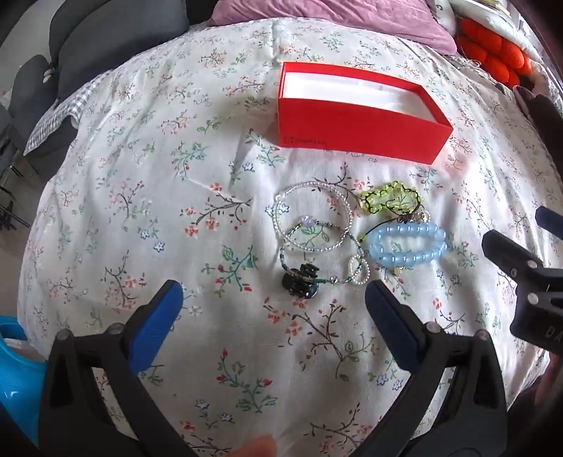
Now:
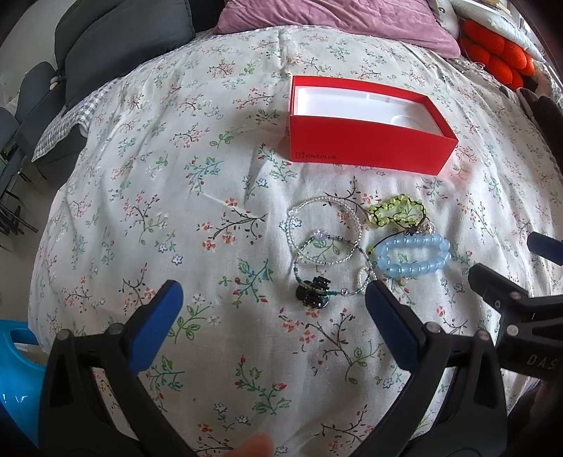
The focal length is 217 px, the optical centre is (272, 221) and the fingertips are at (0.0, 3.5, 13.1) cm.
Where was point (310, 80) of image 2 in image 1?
[301, 66]
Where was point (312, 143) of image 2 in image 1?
[301, 127]
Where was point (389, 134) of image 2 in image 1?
[381, 120]
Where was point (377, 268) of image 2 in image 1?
[369, 256]
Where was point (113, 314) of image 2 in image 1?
[95, 304]
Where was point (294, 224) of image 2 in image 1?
[281, 210]
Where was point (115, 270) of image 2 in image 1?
[98, 259]
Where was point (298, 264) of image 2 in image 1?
[285, 250]
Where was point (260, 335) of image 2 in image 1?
[244, 327]
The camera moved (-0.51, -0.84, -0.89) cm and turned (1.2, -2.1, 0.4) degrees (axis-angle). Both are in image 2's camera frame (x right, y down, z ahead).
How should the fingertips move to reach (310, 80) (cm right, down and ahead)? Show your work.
Match in image 1: (301, 66)
Lens distortion: too large to triangulate
Depth ~ 21.2 cm
Right of the camera ~ 4.5 cm
Down from the camera ~ -16.5 cm
Offset = (right, down, depth) - fingertips = (4.5, -16.5, 21.2) - (0.0, 3.5, 13.1) = (4.5, -20.0, 8.1) cm
Between the fingers? no
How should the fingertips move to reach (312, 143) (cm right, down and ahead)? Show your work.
Match in image 1: (301, 127)
Lens distortion: too large to triangulate
Depth ~ 19.2 cm
Right of the camera ~ 3.7 cm
Down from the camera ~ -7.3 cm
Offset = (right, down, depth) - fingertips = (3.7, -7.3, 19.2) - (0.0, 3.5, 13.1) = (3.7, -10.8, 6.1) cm
Between the fingers? no
